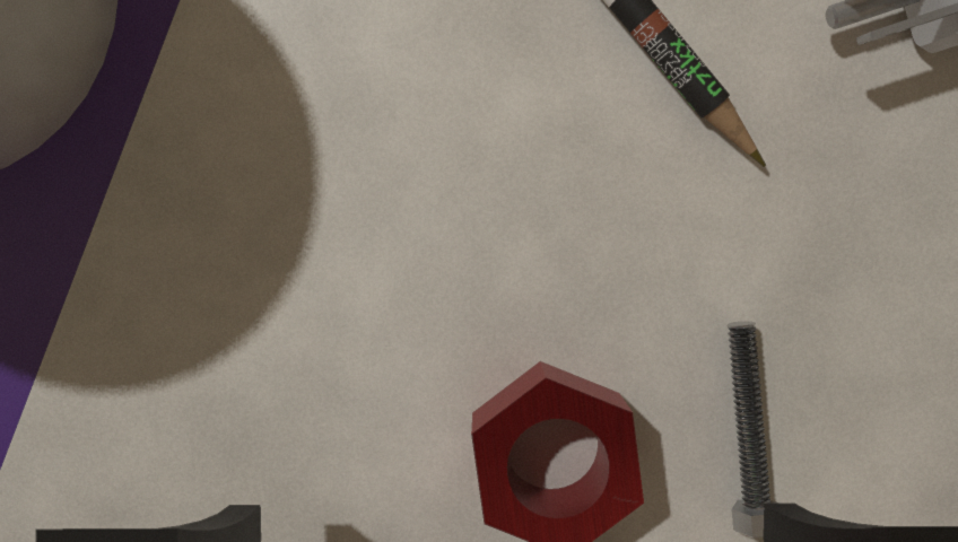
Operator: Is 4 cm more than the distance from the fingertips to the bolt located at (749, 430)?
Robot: No.
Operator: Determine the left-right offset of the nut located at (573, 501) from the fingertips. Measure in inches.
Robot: Right 0.5 in.
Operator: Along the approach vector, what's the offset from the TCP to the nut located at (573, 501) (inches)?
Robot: Around 0.5 in.
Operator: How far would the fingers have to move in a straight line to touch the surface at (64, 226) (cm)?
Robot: Around 11.3 cm.
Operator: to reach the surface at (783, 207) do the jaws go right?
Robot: Yes.
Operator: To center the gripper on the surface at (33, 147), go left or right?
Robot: Left.
